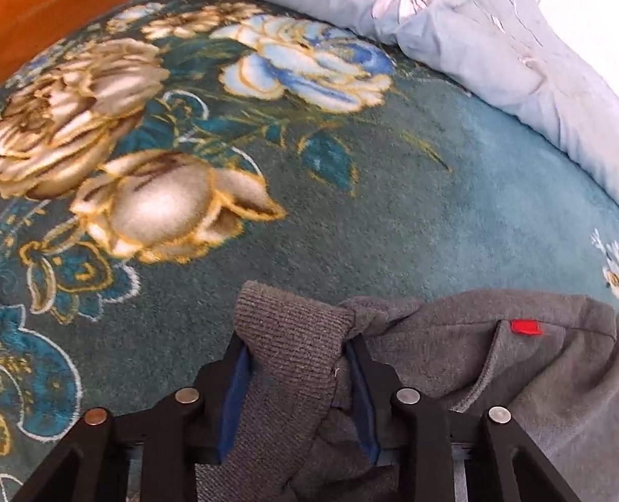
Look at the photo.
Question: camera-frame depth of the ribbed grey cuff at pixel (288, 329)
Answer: about 0.111 m

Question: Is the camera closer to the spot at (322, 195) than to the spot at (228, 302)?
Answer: nope

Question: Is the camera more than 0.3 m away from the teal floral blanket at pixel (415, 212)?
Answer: nope

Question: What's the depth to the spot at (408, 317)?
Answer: about 0.138 m

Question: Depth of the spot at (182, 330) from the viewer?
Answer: about 0.138 m

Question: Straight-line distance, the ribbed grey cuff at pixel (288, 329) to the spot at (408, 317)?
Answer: about 0.060 m

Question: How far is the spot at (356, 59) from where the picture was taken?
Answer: about 0.284 m

